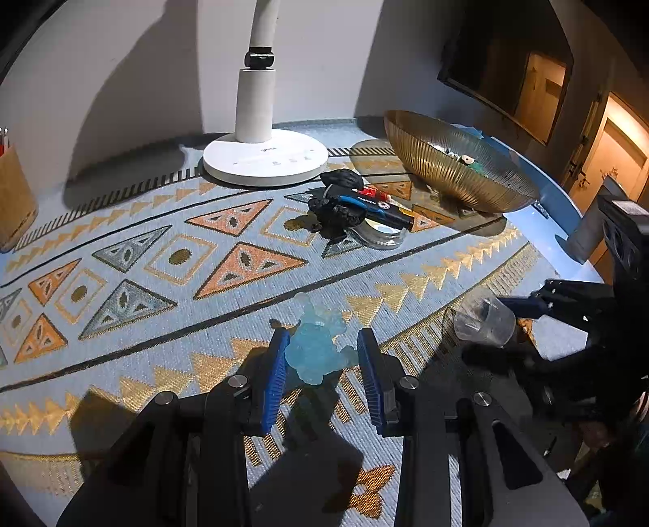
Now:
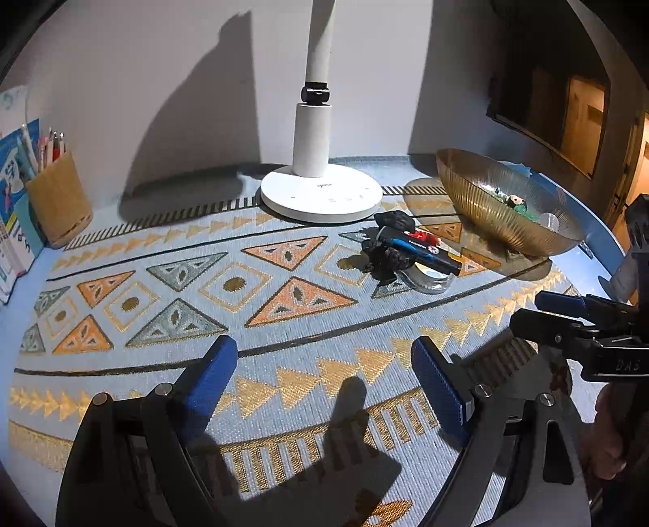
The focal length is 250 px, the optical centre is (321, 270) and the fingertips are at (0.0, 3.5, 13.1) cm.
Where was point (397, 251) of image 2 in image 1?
[346, 207]
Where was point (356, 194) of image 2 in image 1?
[301, 156]
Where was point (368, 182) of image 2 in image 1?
[313, 144]
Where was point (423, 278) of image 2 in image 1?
[375, 234]
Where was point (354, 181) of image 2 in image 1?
[299, 144]
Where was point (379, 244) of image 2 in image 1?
[326, 201]
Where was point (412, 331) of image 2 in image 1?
[368, 288]
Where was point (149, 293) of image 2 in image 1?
[96, 279]
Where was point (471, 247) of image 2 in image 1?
[422, 204]
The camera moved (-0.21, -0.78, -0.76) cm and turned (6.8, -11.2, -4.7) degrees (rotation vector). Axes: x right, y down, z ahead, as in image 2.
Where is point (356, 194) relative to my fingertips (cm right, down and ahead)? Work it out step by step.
Match in image 1: (301, 156)
Lens distortion: small
Without the rotation = (301, 156) rotated by (-6.8, 11.2, 4.7) degrees = (358, 190)
Disparity in y = 190 − 194 = -4 px, too small to triangulate
Depth by eye ≈ 29.0 cm
Right of the camera ≈ 4.2 cm
Down from the camera ≈ -9.2 cm
Offset = (right, down, depth) − fingertips = (4.2, -9.2, 29.0) − (0.0, 3.5, 13.1) = (4.2, -12.7, 15.9) cm
Between the fingers? no
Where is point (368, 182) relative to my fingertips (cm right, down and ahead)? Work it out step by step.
Match in image 1: (313, 144)
Lens distortion: small
Without the rotation = (313, 144) rotated by (-6.8, 11.2, 4.7) degrees = (370, 179)
Disparity in y = 179 − 182 = -3 px, too small to triangulate
Depth by eye ≈ 31.9 cm
Right of the camera ≈ 6.3 cm
Down from the camera ≈ -11.9 cm
Offset = (right, down, depth) − fingertips = (6.3, -11.9, 31.9) − (0.0, 3.5, 13.1) = (6.3, -15.4, 18.8) cm
Between the fingers? no
